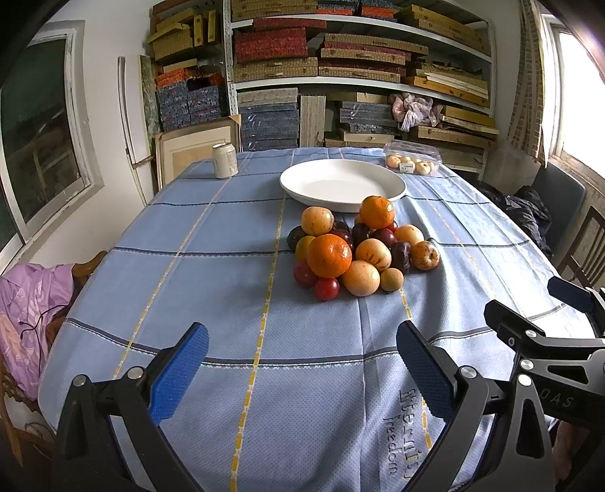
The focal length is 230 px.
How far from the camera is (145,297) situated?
0.253 m

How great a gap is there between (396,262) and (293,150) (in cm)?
62.0

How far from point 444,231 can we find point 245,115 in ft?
4.698

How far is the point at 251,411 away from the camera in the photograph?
159 mm

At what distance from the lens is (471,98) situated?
1010mm

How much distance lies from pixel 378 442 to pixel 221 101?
5.770ft

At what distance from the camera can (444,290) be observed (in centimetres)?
24.7

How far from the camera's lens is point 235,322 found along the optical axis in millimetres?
233

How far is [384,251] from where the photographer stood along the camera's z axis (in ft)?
0.844

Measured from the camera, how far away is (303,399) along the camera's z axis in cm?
16.8

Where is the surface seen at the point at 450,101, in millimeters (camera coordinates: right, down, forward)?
(1006, -1072, 1092)

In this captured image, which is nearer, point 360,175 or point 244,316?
point 244,316

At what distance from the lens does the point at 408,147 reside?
58.3 cm

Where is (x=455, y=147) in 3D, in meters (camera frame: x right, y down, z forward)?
(1.062, -0.769, 1.238)

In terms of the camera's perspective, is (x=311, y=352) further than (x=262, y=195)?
No

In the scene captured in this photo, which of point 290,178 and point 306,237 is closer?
point 306,237

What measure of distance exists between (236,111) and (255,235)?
135.1 cm

